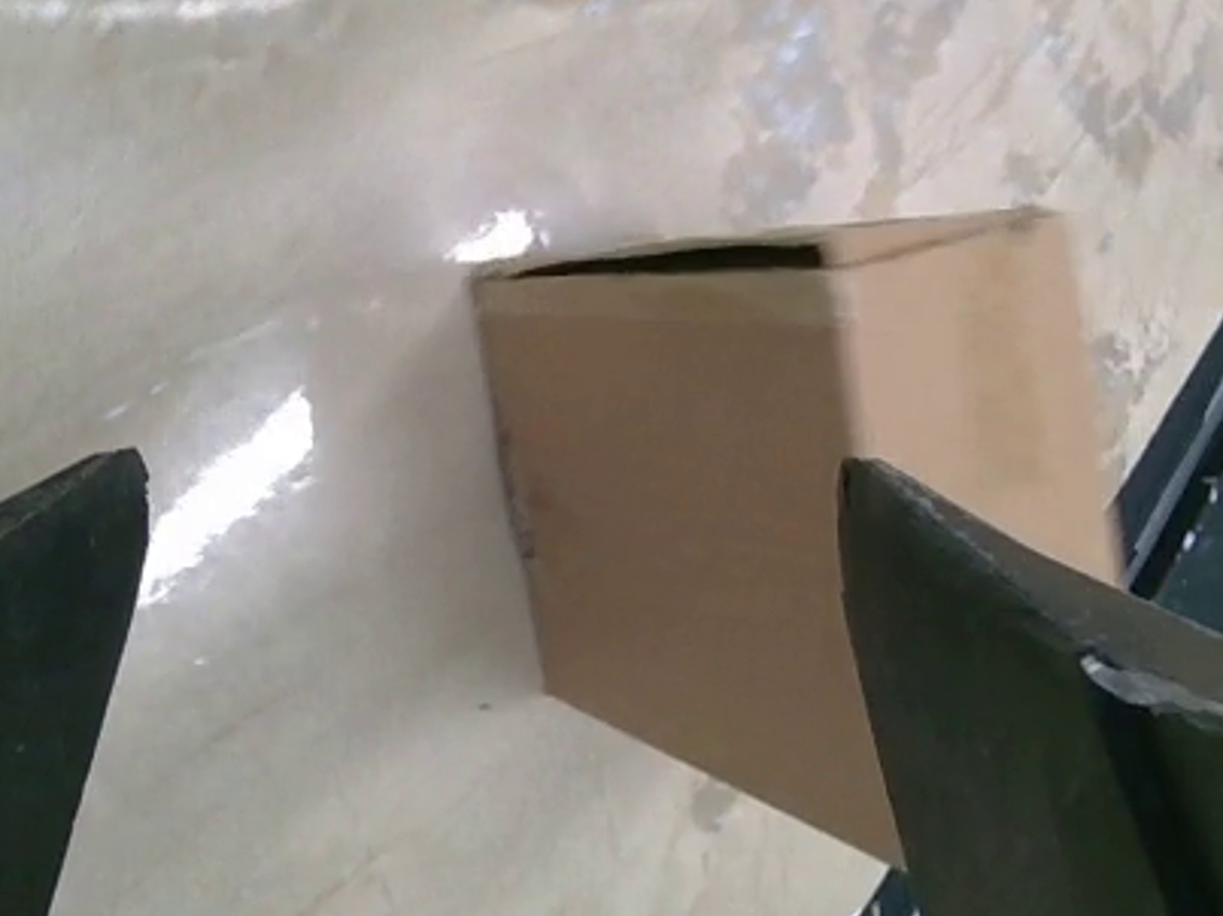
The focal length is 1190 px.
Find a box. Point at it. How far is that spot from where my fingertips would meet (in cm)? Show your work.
Where the fingertips would meet: pixel (484, 481), depth ≈ 14.8 cm
Box: pixel (690, 389), depth ≈ 21.5 cm
Ahead = object depth − fingertip depth = 21.5 − 14.8 = 6.7 cm
Right of the fingertips ≈ 3.4 cm
Down from the fingertips ≈ -0.6 cm
Distance = √(ahead² + right² + down²) = √(6.7² + 3.4² + (-0.6)²) = 7.5 cm
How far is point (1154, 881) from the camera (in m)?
0.07
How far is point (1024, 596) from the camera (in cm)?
9.7
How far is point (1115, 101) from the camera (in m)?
0.42
